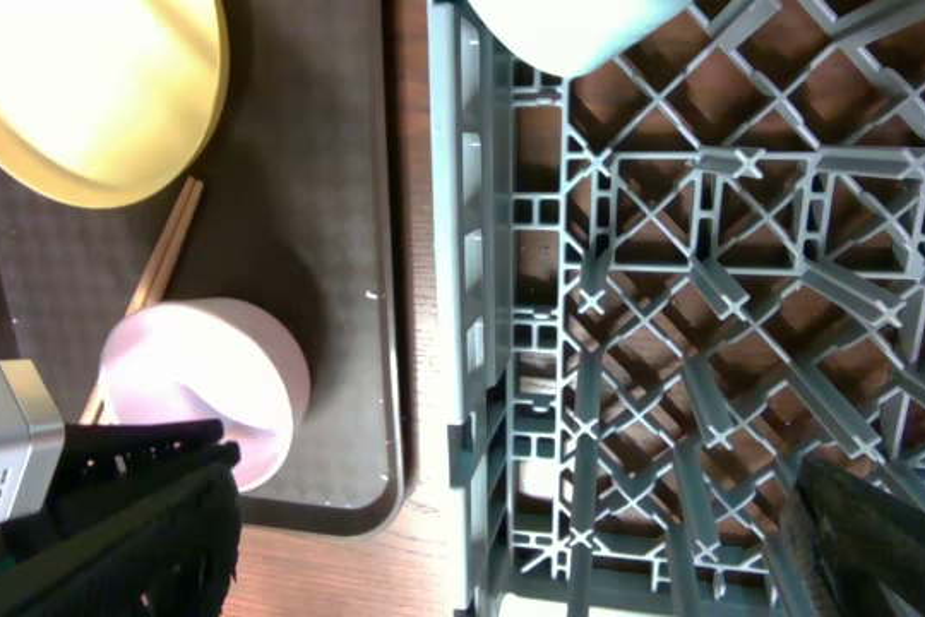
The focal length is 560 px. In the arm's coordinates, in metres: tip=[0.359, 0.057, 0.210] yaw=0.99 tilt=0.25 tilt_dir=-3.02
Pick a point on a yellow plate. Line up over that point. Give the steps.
Yellow plate: at (95, 74)
Spot straight below the gripper: (570, 282)
Offset right in the image ≈ -0.277 m
Offset up in the image ≈ 0.110 m
Image right, in the arm's axes = (cos(yaw), sin(yaw)) = (cos(0.99), sin(0.99)) = (0.549, 0.836)
Image up, in the arm's axes = (-sin(yaw), cos(yaw)) = (-0.836, 0.549)
Move = offset right × image right + offset up × image up = -0.277 × (0.549, 0.836) + 0.110 × (-0.836, 0.549) = (-0.244, -0.171) m
Goal = tip + move = (0.359, 0.057) + (-0.244, -0.171) = (0.115, -0.114) m
Distance to move = √((-0.244)² + (-0.171)²) = 0.298 m
Lined up before moving (within 0.02 m)? 0.298 ≥ 0.02, so no
